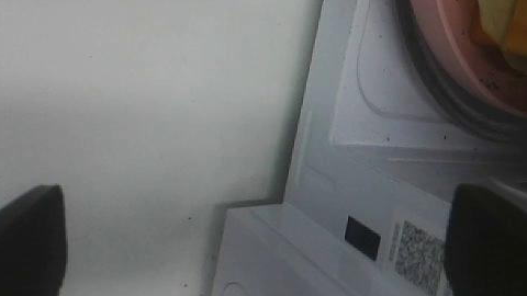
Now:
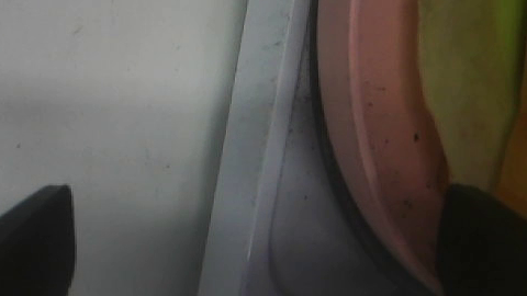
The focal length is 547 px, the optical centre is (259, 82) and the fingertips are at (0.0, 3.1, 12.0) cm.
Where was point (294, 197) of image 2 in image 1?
[373, 35]
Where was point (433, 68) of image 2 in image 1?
out of view
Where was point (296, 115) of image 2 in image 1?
out of view
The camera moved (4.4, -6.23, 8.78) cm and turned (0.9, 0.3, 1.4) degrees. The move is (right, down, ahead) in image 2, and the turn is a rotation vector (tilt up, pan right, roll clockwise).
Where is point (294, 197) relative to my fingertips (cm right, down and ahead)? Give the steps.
Same point in image 1: (373, 35)
Lens distortion: small
Corrected for the turn = (373, 35) rotated by (-0.9, -0.3, -1.4) degrees = (369, 41)
Parallax in y = 41 - 197 = -156 px
Pixels from centre = 41 - 82 = -41 px
Depth = (focal length × move down - pixels from centre × move ahead) / parallax = (547 × (-6.23) - (-41) × 8.78) / (-156) = (-3407.81 - (-359.98)) / (-156) = -3047.83 / (-156) = 19.5 cm
Right of the camera = (x - centre x) × depth / focal length = (294 - 259) × 19.5 / 547 = 1.2 cm
Down from the camera = (y - centre y) × depth / focal length = (197 - 82) × 19.5 / 547 = 4.1 cm
Offset = (right, down, depth) - fingertips = (1.2, 4.1, 19.5) - (0.0, 3.1, 12.0) = (1.2, 1.0, 7.5) cm
If I closed now, would that point be between the fingertips? no
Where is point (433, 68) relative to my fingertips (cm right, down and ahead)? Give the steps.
Same point in image 1: out of view, so can't triangulate
Depth by eye ≈ 18.8 cm
Right of the camera = (x - centre x) × depth / focal length = (433 - 259) × 18.8 / 547 = 6.0 cm
Down from the camera = (y - centre y) × depth / focal length = (68 - 82) × 18.8 / 547 = -0.5 cm
Offset = (right, down, depth) - fingertips = (6.0, -0.5, 18.8) - (0.0, 3.1, 12.0) = (6.0, -3.6, 6.8) cm
If I closed now, would that point be between the fingertips? no
